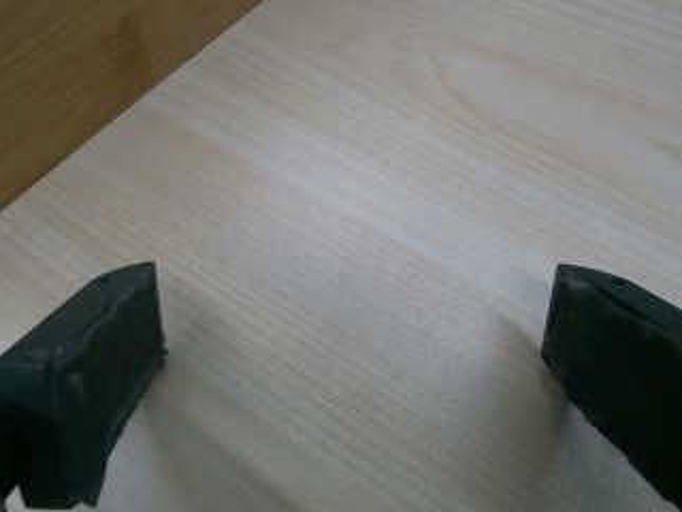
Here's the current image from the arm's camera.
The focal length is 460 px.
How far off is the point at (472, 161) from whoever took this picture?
Maybe 13.0cm.
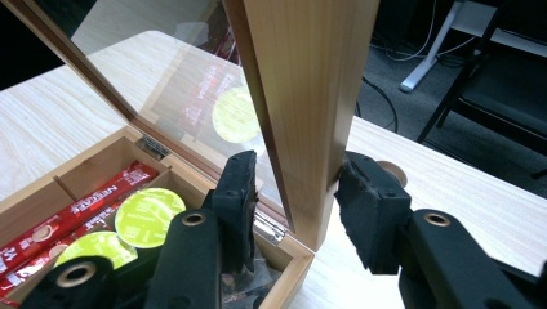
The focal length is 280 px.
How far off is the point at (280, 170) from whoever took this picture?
Maybe 10.0cm.
